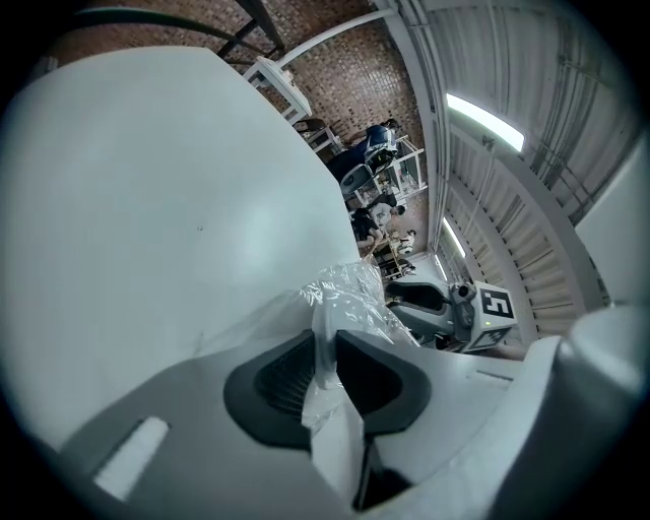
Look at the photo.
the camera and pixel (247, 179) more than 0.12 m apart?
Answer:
Yes.
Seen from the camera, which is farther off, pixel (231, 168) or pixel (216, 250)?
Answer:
Pixel (231, 168).
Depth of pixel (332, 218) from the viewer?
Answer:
0.361 m.
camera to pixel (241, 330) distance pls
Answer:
0.101 m.
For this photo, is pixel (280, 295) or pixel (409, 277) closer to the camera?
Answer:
Pixel (280, 295).
